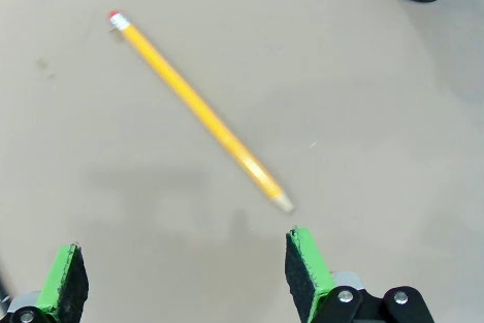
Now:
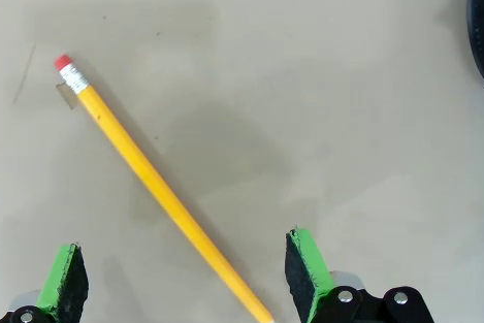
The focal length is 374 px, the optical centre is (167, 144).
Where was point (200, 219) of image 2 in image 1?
[211, 108]
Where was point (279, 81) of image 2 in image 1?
[247, 10]
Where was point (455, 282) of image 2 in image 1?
[448, 163]
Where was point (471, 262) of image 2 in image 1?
[454, 143]
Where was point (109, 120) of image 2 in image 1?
[144, 43]
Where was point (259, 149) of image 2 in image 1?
[243, 53]
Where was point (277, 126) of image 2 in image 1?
[252, 37]
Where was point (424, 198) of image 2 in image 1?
[381, 81]
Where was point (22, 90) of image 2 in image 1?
[86, 36]
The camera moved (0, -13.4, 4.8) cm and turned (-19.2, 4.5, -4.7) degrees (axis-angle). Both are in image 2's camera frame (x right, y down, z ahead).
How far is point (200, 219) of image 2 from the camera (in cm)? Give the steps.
Same point in image 1: (211, 108)
Lens distortion: small
With the camera's turn undone = (211, 108) rotated by (19.2, -4.5, 4.7) degrees = (192, -24)
Disparity in y = -24 - 219 = -243 px
Pixels from centre = -24 - 144 = -168 px
Depth = (focal length · move down - pixels from centre · move ahead) / disparity = (374 · (-13.4) - (-168) · 4.8) / (-243) = (-5011.6 - (-806.4)) / (-243) = -4205.2 / (-243) = 17.3 cm
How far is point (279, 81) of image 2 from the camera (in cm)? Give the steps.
Same point in image 1: (247, 10)
Lens distortion: too large to triangulate
Depth ≈ 15.3 cm
